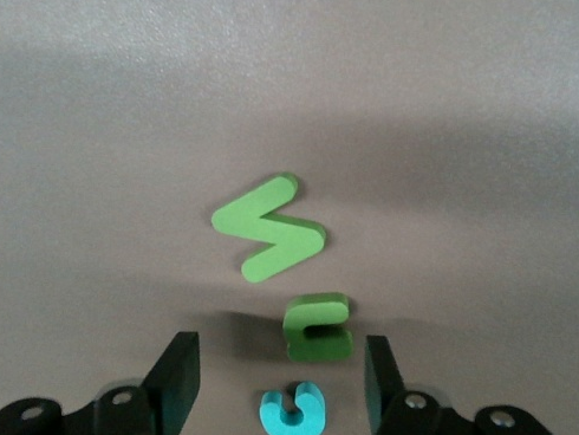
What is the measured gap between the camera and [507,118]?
0.147m

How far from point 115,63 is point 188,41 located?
27 mm

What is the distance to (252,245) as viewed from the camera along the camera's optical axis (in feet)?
0.553

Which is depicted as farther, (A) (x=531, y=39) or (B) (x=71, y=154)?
(B) (x=71, y=154)

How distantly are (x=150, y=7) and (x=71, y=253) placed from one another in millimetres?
94

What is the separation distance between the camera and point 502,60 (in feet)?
0.467

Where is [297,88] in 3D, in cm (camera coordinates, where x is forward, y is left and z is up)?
(15.2, -0.3, 4.3)

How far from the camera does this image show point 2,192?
0.173 m

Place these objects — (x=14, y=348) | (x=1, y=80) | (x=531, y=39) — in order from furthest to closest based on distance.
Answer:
(x=14, y=348) → (x=1, y=80) → (x=531, y=39)

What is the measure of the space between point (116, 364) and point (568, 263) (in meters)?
0.176

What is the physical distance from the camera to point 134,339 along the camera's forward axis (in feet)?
0.604

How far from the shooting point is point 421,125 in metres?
0.151

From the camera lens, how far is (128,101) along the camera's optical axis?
159mm

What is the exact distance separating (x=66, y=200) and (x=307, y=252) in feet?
0.298

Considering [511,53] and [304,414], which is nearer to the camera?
[511,53]

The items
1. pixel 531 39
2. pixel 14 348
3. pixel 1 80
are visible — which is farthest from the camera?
pixel 14 348

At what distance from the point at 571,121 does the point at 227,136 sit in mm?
115

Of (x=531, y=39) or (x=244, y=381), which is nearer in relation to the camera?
(x=531, y=39)

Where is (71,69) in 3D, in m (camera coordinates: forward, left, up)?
(0.158, 0.075, 0.051)

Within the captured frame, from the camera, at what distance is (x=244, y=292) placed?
0.570 feet

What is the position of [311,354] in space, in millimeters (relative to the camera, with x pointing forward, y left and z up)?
(171, -8, -50)

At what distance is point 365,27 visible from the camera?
14.4 cm

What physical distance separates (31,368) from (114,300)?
0.049 metres
